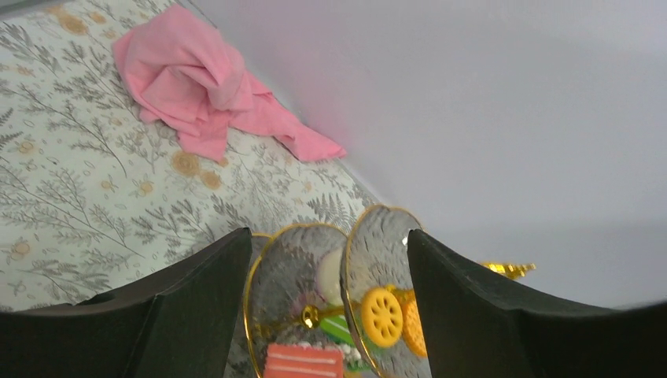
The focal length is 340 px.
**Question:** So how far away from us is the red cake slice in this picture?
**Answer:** 30 centimetres

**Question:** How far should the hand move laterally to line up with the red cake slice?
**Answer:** 4 centimetres to the left

